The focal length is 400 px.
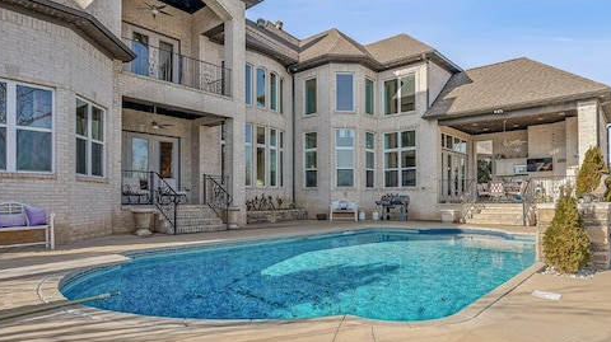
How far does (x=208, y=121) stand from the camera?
1408 centimetres

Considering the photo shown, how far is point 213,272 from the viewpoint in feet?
23.6

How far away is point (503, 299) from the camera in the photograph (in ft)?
13.9

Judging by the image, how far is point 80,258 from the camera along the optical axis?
7023mm

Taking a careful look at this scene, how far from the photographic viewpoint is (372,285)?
610 centimetres

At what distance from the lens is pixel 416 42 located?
17.3 metres

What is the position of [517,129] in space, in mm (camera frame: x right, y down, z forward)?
(9914, -1966, 17771)

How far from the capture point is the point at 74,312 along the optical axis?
4.11 meters

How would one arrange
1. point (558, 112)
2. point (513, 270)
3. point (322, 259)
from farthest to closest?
point (558, 112), point (322, 259), point (513, 270)

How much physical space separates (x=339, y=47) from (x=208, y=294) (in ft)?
43.3

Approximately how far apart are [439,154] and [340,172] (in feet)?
13.6

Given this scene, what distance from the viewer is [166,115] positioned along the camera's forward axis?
46.1 ft

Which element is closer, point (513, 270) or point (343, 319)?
point (343, 319)

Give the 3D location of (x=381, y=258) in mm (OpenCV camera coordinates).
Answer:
(1601, 1831, 8293)

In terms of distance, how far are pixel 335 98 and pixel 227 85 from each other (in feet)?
15.5

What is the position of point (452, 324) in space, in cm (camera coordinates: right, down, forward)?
(129, 134, 343)

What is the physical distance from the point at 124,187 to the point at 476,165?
1560 centimetres

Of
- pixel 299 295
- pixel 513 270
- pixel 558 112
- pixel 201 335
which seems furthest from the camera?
pixel 558 112

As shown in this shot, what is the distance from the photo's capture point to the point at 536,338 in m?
3.05

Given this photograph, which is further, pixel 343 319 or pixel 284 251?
pixel 284 251

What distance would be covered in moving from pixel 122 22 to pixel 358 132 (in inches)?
365

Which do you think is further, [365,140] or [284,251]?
[365,140]

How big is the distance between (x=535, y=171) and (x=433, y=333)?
1624cm
